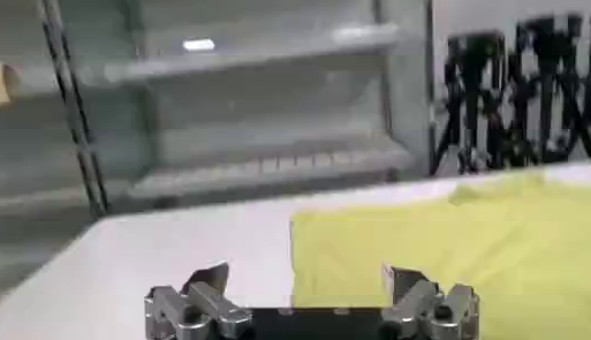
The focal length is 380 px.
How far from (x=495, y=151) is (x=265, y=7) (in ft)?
3.102

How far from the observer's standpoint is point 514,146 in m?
1.299

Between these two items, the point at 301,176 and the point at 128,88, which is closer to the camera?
the point at 301,176

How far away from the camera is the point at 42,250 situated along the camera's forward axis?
1.557 metres

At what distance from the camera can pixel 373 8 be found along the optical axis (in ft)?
4.716

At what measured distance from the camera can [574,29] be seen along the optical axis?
4.229ft

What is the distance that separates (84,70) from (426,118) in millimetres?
965

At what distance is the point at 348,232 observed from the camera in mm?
542

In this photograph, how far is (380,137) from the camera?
4.707 ft

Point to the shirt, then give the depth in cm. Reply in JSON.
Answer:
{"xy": [490, 263], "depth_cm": 43.0}

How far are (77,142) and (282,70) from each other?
75.6cm

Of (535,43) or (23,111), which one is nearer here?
(535,43)

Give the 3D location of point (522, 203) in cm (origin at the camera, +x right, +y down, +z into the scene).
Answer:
(33.4, 5.0, 56.7)

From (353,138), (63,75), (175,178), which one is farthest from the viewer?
(353,138)

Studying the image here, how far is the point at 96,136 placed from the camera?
42.70 inches

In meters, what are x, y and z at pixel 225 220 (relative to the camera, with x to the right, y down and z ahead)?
(-0.122, 0.088, 0.654)

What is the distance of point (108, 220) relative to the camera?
28.64 inches

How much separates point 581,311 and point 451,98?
1135 millimetres
